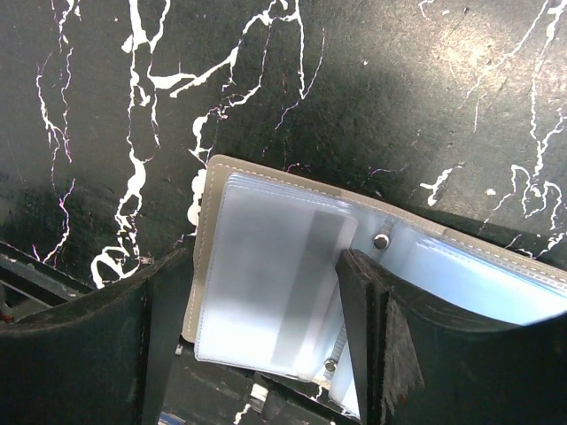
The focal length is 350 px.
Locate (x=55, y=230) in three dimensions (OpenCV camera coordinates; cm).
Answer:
(-12.9, 0.8, 19.4)

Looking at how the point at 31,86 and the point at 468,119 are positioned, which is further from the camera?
the point at 31,86

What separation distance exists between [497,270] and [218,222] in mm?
114

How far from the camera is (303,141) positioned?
0.143 metres

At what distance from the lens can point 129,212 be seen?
177 mm

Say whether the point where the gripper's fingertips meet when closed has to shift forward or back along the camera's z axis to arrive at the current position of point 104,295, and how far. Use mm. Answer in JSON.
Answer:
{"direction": "back", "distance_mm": 60}

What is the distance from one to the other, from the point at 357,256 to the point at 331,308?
4.1 cm

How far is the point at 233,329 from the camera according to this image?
0.556 feet

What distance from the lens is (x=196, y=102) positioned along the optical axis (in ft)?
0.487

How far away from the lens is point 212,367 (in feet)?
0.670

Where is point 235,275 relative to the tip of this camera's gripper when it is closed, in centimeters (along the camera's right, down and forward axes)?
(-1.4, 1.0, 0.9)

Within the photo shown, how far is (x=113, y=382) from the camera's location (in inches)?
3.00

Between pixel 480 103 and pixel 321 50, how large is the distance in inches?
2.38

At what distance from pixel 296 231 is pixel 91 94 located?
0.374ft

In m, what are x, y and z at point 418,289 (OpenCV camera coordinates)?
(0.038, 0.020, 0.097)

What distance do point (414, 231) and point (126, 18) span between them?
0.147 metres

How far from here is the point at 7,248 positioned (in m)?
0.210

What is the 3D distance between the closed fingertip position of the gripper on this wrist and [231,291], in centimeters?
2.7

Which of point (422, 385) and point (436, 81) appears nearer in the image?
point (422, 385)

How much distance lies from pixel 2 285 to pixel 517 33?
294mm

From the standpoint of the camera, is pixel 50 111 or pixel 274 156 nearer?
pixel 274 156

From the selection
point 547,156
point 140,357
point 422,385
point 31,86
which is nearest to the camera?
point 422,385

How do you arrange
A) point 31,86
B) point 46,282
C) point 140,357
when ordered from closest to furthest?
point 140,357 → point 31,86 → point 46,282

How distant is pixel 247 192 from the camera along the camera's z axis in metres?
0.143

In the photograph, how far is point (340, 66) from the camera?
13.0 centimetres

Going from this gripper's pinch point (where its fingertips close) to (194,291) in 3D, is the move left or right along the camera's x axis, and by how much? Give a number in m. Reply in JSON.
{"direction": "left", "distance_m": 0.038}

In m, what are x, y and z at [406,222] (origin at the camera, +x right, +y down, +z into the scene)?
(0.049, 0.003, 0.139)
